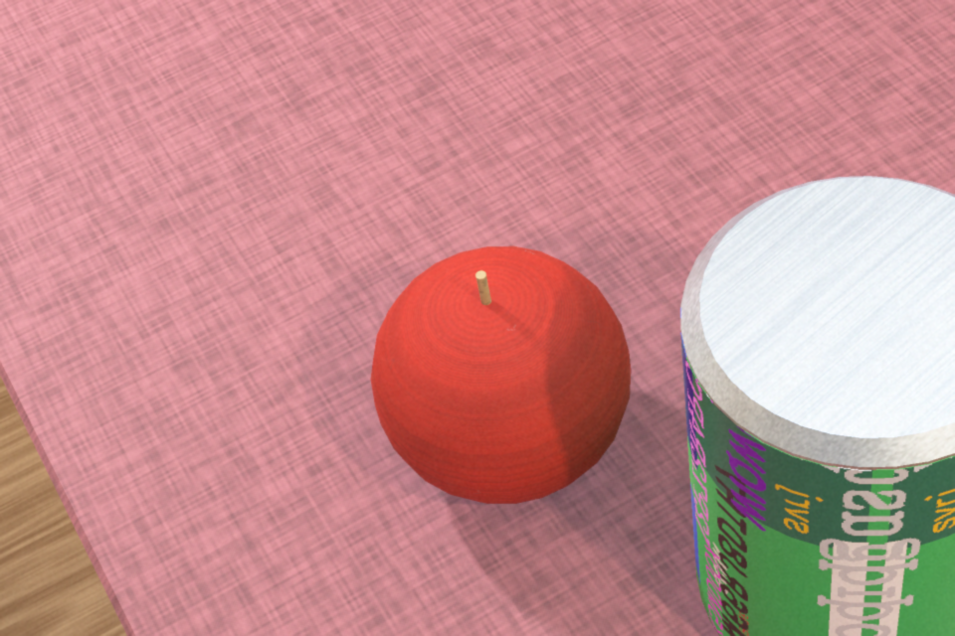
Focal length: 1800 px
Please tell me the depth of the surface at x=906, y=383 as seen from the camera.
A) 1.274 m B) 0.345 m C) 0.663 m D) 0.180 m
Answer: B
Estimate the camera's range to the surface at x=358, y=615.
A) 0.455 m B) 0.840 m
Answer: A
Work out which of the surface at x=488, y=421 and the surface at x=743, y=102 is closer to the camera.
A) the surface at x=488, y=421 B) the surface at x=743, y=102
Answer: A
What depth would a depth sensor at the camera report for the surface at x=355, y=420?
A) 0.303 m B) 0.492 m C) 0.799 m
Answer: B
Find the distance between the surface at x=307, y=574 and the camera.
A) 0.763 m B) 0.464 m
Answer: B
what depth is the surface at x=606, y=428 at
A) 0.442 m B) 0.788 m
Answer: A
